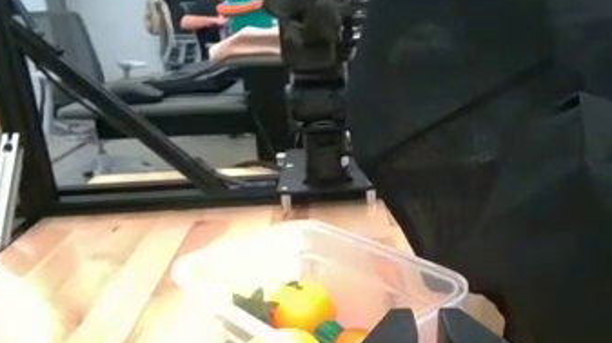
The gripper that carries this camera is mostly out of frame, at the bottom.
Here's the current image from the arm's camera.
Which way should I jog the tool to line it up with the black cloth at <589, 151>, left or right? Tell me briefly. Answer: Looks like right.
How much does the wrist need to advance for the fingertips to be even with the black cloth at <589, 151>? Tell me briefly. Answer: 7.1 inches ahead.
